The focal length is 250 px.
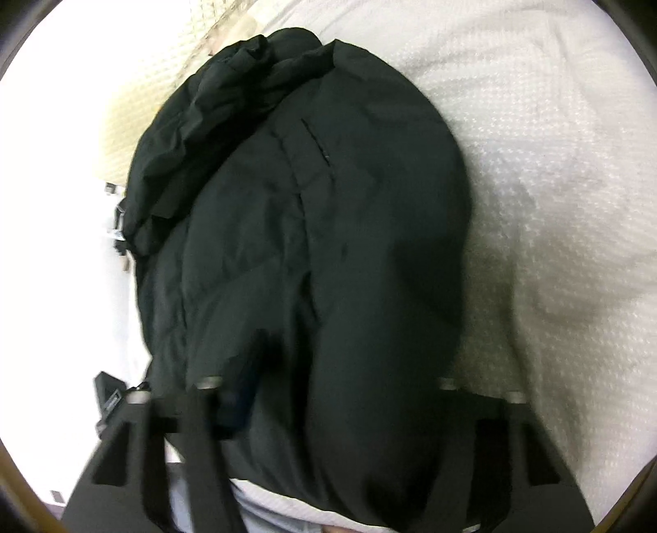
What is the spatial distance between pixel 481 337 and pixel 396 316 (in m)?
0.057

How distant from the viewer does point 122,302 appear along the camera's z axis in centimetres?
124.7

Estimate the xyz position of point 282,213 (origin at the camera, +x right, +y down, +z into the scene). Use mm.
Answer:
(-31, -41, 173)

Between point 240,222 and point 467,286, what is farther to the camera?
point 240,222

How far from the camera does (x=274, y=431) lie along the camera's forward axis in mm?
112

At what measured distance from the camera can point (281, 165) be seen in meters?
0.187

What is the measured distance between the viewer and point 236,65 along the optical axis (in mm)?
181

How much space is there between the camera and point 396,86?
0.129 m

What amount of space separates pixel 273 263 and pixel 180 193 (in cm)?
20.6

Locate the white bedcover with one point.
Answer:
(554,184)

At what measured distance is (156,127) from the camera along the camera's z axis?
0.771 feet

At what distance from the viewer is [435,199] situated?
0.363 ft

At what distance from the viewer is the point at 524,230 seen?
99 millimetres

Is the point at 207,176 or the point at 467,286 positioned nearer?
the point at 467,286

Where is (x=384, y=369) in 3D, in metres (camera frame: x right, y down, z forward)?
(0.021, 0.035, 0.084)

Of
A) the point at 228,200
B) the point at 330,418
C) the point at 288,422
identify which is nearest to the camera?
the point at 330,418

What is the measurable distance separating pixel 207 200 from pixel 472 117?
26.6cm

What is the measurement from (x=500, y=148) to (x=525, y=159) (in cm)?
1.7
